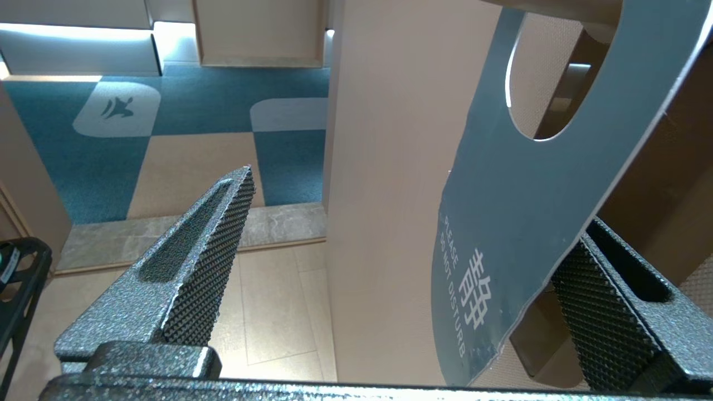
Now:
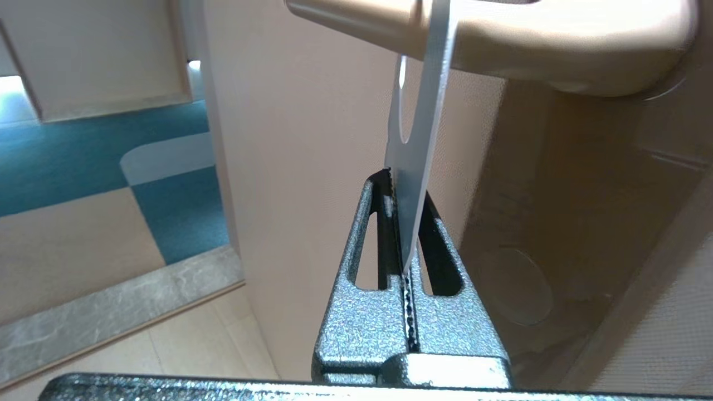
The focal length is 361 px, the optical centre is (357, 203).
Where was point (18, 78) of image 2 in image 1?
[193, 25]
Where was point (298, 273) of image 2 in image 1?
[368, 233]
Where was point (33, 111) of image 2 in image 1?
[197, 54]
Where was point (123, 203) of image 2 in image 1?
[245, 145]
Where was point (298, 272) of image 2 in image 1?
[368, 232]
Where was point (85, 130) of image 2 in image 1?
[230, 77]
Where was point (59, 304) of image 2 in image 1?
[181, 214]
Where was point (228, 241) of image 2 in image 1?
[320, 199]
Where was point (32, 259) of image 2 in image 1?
[171, 174]
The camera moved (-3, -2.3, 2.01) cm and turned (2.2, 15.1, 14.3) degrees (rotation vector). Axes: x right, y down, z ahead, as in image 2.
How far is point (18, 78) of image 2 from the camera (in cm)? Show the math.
Same point in image 1: (193, 25)
Lens distortion: small
Without the rotation = (193, 25) rotated by (-2.2, -15.1, -14.3) degrees = (16, 76)
Disparity in x = 16 − 18 = -2 px, too small to triangulate
Estimated depth ≈ 228.1 cm
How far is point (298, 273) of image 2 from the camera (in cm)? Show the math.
Same point in image 1: (368, 233)
Lens distortion: small
Without the rotation = (368, 233) rotated by (-2.2, -15.1, -14.3) degrees = (281, 256)
Disparity in x = 281 − 298 = -17 px
Pixels from centre = 281 − 357 = -76 px
Depth = (focal length × move right − pixels from centre × move ahead) / disparity = (361 × (-3) − (-76) × 2.01) / (-17) = (-1083 − (-152.76)) / (-17) = -930.24 / (-17) = 54.7 cm
